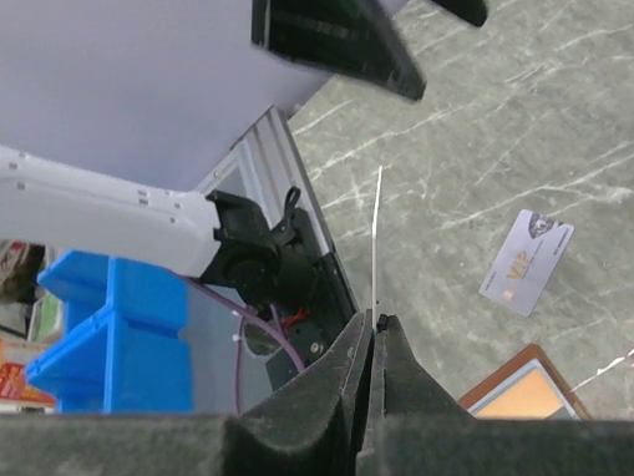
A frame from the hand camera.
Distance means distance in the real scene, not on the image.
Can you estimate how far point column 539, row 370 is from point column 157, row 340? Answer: 47.4 cm.
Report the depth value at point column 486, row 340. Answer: 44.7 cm.
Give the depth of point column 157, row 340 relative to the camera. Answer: 69.7 cm.
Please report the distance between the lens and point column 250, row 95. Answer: 77.4 cm.
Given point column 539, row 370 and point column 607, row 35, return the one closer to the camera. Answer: Point column 539, row 370.
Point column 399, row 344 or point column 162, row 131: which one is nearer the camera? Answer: Point column 399, row 344.
